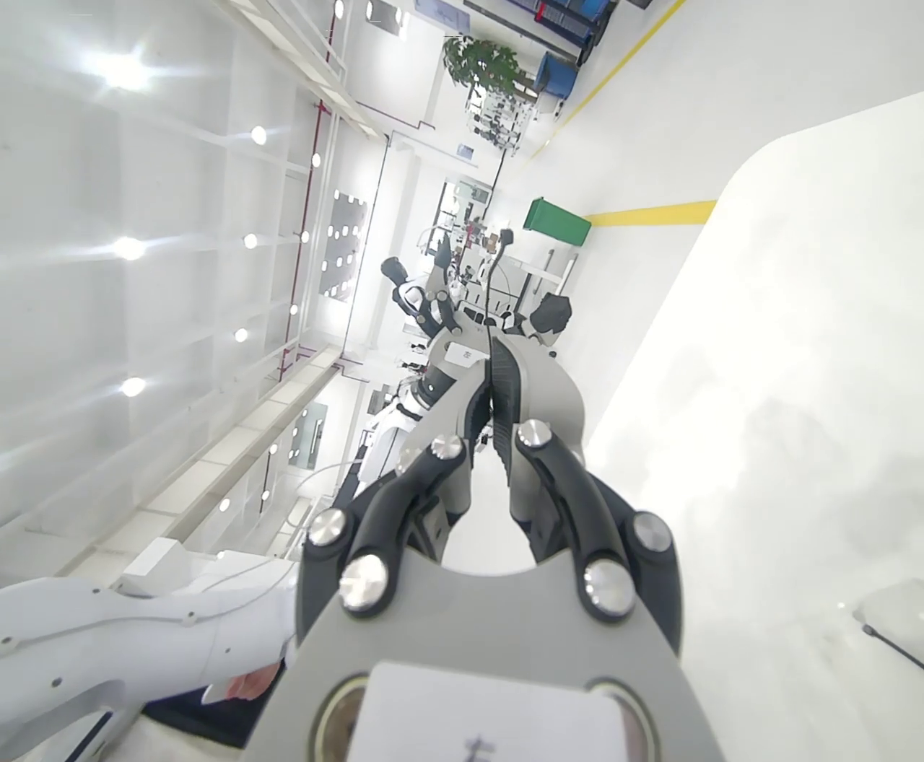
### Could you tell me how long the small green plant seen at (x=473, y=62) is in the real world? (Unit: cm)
109

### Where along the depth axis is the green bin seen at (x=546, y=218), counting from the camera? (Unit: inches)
94

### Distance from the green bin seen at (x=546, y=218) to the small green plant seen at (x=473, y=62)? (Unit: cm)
350

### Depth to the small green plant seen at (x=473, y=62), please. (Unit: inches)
168

